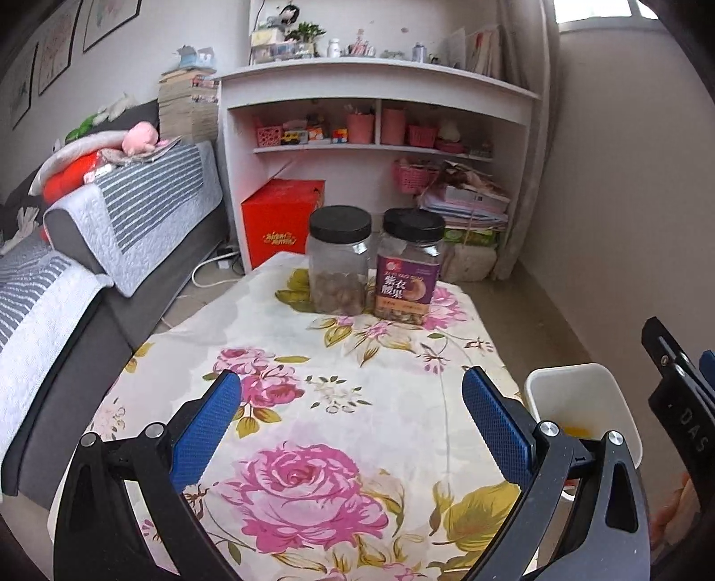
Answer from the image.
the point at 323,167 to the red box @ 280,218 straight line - 399 millimetres
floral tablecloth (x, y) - 313,403
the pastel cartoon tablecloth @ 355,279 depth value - no pastel cartoon tablecloth in view
